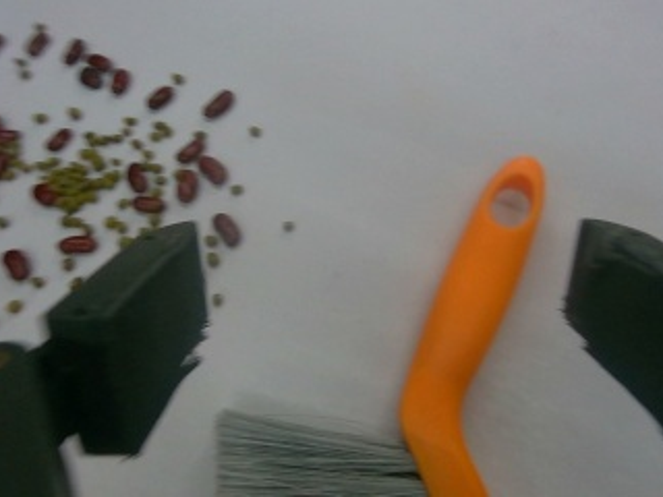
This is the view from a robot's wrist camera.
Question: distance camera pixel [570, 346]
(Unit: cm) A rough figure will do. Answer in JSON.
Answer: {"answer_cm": 15}

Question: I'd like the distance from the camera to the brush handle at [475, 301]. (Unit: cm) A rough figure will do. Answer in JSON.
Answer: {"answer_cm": 15}

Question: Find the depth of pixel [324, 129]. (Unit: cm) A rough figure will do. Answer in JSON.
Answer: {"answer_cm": 21}

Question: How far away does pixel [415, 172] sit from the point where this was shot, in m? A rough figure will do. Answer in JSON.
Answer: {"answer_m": 0.19}

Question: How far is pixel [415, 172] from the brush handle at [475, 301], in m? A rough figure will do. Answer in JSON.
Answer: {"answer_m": 0.07}

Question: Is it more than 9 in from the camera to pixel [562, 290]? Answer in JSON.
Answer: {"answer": false}

